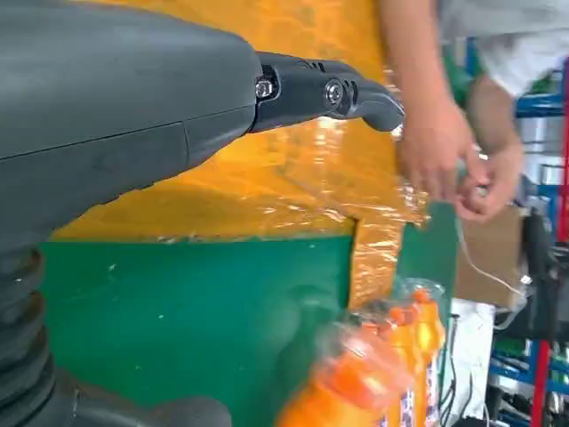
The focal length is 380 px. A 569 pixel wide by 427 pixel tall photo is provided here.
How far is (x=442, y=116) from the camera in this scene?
44.4cm

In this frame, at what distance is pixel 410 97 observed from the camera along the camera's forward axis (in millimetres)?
451

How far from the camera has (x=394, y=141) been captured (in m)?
0.52

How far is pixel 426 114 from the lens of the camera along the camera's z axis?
17.59 inches

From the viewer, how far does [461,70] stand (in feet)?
2.29

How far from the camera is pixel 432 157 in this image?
464 millimetres

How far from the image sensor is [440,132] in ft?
1.47
